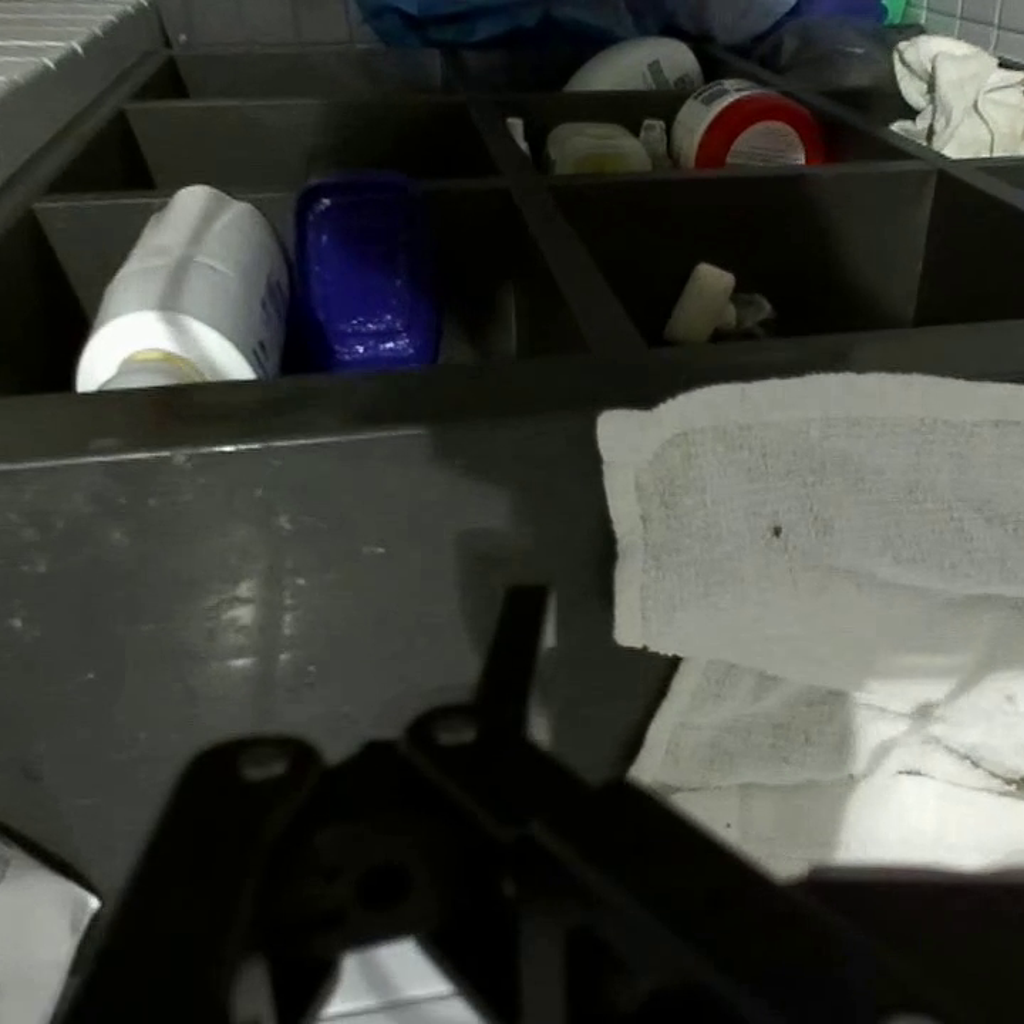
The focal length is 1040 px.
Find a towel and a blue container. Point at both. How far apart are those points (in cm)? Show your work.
Towel: pixel (898, 535), depth ≈ 35.4 cm
Blue container: pixel (367, 307), depth ≈ 55.7 cm
Difference in the image plane ≈ 26.2 cm
Depth difference = 55.7 − 35.4 = 20.3 cm
Total distance = √(difference in the image plane² + depth difference²) = √(26.2² + 20.3²) = 33.1 cm
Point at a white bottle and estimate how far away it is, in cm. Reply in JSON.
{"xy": [189, 324], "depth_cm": 39.2}
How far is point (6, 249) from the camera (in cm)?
47.4
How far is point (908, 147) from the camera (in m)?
0.665
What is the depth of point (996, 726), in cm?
41.5
